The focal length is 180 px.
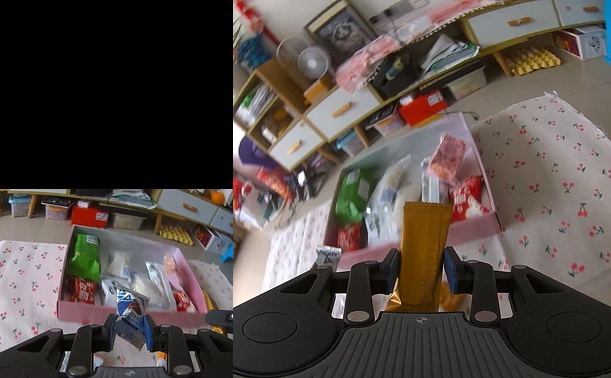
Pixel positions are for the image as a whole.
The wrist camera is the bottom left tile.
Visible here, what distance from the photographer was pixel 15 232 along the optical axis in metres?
0.864

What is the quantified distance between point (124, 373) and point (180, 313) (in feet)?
0.705

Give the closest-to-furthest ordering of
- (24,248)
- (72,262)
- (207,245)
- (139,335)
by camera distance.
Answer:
(139,335) < (72,262) < (24,248) < (207,245)

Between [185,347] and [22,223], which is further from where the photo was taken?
[22,223]

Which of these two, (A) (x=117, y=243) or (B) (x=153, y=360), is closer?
(B) (x=153, y=360)

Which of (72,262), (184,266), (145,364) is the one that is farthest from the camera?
(184,266)

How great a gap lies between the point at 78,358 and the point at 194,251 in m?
1.334

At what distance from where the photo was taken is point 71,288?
10.11 inches

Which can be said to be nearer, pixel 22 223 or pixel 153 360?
pixel 153 360

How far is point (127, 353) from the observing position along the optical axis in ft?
0.774

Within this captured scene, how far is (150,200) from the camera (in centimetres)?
98.9

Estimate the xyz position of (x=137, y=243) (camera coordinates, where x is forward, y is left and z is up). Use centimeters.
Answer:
(38.4, -4.6, 8.9)

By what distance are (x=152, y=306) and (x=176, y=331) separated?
0.568ft

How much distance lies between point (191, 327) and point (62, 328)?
0.718 feet

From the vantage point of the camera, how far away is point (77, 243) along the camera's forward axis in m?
0.299

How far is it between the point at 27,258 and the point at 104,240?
0.164 meters

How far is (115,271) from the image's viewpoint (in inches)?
11.79

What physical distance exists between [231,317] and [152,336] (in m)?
0.098

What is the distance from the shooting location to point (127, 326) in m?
0.139

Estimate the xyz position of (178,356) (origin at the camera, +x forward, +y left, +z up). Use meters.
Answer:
(0.068, -0.026, -0.032)

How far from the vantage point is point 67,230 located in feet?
3.221

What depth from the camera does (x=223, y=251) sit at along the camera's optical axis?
1.301 meters

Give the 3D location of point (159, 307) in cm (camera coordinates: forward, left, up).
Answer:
(26.9, -6.6, -3.8)
